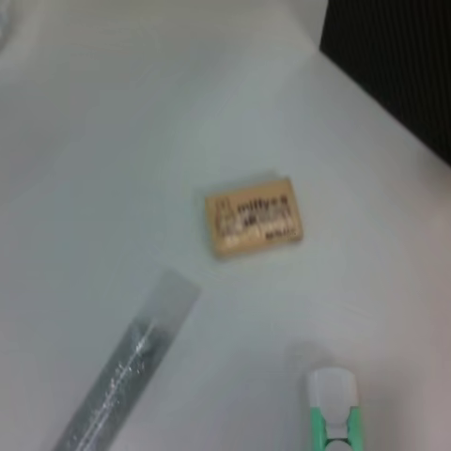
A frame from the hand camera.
Prompt: Is the eraser's width bigger than 2 inches? Answer in JSON.
Response: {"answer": false}

Prompt: please estimate depth for the eraser
(Unit: inches) A rough figure will do. Answer in JSON.
Response: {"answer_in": 8}

